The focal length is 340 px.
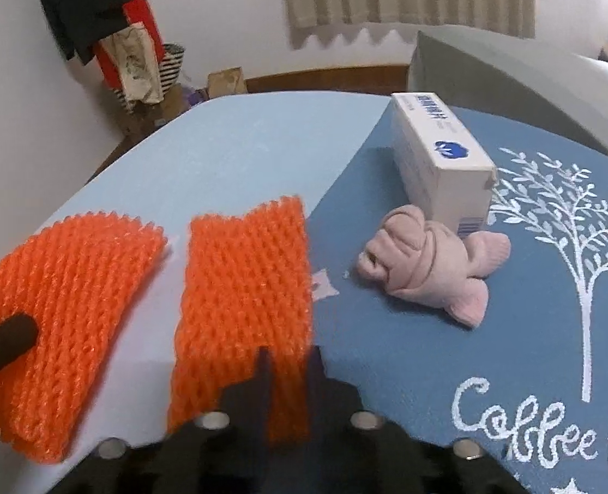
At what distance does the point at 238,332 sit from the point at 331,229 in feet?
0.284

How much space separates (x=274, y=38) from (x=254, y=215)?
191.7 cm

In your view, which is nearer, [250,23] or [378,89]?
[250,23]

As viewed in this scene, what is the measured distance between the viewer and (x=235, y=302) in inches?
5.86

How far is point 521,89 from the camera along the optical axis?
64.4 cm

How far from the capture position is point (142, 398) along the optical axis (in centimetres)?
12.9

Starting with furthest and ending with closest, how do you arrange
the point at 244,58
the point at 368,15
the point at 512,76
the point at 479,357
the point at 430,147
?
the point at 244,58 > the point at 368,15 > the point at 512,76 > the point at 430,147 > the point at 479,357

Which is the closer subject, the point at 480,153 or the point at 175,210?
the point at 480,153

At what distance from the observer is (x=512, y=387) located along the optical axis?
0.364 ft

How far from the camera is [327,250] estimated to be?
18.3cm

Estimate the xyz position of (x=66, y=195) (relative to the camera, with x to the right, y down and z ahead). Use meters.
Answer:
(-0.914, -0.223, 1.050)

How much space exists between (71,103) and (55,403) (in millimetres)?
1417

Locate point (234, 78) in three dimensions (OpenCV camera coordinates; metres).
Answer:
(-0.385, -0.980, 1.732)

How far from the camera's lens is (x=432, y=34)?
1.146 m

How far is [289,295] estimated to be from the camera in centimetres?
14.6

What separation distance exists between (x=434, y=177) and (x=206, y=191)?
0.171 metres

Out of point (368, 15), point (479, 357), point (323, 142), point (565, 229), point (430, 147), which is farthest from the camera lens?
point (368, 15)

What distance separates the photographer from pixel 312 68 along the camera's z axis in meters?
1.818

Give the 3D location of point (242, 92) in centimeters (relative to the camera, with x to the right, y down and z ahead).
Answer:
(-35.2, -92.0, 180.8)

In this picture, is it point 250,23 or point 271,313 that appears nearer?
point 271,313

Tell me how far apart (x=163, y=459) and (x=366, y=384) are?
88 mm

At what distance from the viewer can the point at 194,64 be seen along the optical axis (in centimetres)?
174.8

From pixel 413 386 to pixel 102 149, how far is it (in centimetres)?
159.1
